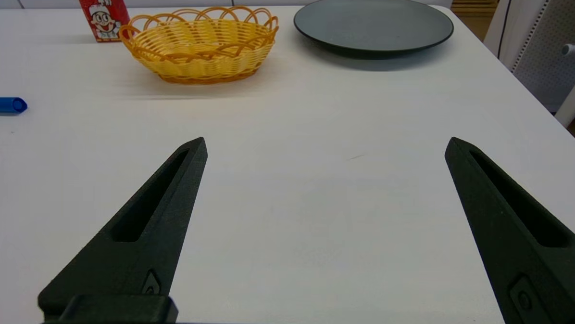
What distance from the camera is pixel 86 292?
0.066 m

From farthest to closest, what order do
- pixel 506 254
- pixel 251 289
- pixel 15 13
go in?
pixel 15 13 > pixel 251 289 > pixel 506 254

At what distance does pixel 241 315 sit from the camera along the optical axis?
216mm

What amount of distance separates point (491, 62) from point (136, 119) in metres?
0.489

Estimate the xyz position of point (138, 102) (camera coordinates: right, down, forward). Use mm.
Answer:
(-181, -72, 382)

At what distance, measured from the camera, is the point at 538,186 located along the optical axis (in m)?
0.283

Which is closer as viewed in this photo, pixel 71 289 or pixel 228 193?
pixel 71 289

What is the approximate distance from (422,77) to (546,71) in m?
1.091

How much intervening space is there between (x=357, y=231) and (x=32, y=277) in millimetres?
250

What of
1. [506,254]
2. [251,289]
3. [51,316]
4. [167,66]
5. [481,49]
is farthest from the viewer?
[481,49]

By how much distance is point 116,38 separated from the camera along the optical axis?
495mm

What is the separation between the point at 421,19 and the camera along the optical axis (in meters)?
0.507

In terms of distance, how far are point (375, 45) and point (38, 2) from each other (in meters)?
0.637

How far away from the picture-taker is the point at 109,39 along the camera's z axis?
0.495 meters

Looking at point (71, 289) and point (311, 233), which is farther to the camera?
point (311, 233)

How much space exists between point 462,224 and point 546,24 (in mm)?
1145

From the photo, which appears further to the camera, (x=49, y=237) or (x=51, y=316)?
(x=49, y=237)

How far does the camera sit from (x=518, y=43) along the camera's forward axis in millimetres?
1066

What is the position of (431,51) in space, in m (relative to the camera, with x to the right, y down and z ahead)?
(0.221, -0.169, 0.466)

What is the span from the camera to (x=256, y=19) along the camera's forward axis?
1.474 ft

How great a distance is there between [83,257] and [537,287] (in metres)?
0.110

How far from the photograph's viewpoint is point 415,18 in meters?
0.513

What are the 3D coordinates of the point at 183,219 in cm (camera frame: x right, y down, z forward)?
(-3.4, 1.9, 10.3)
